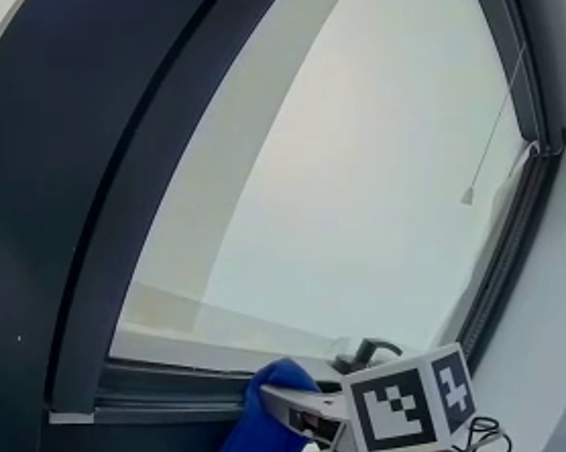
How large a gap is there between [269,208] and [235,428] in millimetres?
234

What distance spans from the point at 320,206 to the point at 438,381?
0.838 ft

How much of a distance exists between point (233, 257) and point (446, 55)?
0.469 m

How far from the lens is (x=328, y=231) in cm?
39.7

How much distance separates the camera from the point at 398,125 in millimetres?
426

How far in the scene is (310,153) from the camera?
14.01 inches

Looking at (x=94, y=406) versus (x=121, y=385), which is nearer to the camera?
(x=94, y=406)

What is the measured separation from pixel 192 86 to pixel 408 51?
1.158 ft

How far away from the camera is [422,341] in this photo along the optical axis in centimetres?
63.5

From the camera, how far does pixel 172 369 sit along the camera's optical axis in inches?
9.77

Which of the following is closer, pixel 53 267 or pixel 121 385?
pixel 53 267

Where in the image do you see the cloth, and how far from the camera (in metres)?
(253, 420), 0.266 metres

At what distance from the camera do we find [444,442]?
14.2cm

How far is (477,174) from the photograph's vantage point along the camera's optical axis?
601mm

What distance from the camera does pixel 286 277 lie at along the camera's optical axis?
373mm

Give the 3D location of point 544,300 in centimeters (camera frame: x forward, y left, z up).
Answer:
(60.2, -66.4, -16.0)

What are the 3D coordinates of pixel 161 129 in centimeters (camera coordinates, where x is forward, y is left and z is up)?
(18.7, 7.3, 5.9)

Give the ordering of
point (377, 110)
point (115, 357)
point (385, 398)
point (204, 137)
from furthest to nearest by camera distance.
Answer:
1. point (377, 110)
2. point (204, 137)
3. point (115, 357)
4. point (385, 398)
